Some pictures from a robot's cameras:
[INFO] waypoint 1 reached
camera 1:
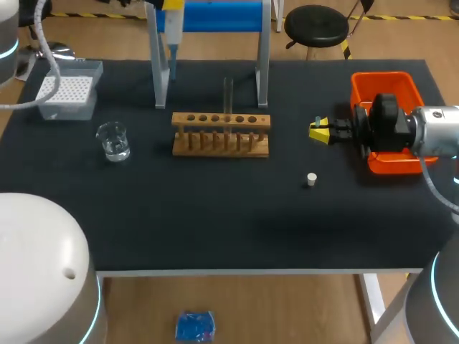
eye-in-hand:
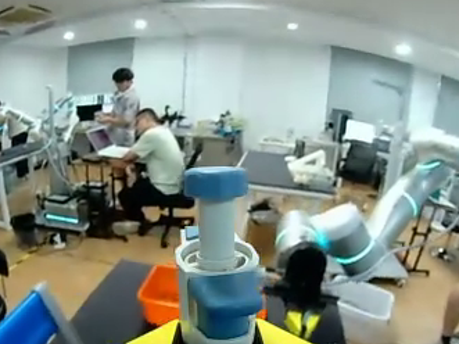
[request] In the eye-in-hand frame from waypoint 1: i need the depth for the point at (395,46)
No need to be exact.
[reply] Approximately 3.9 m.
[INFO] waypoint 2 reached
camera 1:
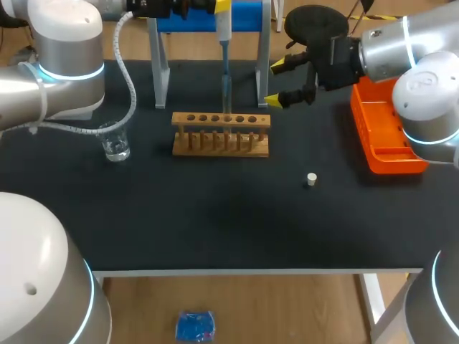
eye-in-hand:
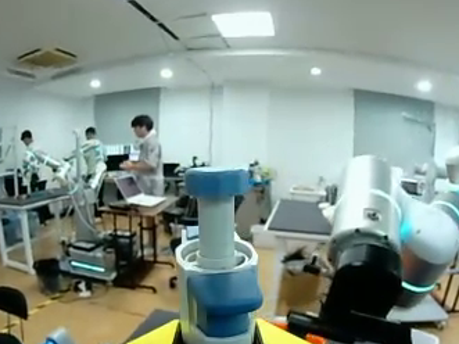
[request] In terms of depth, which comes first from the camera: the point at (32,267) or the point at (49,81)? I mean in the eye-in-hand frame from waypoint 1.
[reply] The point at (32,267), it seems.
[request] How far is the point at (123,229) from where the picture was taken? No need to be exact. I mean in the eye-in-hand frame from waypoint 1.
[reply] About 2.6 m.
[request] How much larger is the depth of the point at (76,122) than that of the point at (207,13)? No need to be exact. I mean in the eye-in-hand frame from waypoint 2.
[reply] About 3.1 m.
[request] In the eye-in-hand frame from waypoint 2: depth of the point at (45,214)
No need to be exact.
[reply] Its depth is about 4.2 m.
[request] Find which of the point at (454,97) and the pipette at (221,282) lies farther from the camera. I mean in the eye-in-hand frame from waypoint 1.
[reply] The point at (454,97) is more distant.
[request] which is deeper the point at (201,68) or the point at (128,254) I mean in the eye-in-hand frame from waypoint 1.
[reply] My answer is the point at (201,68).
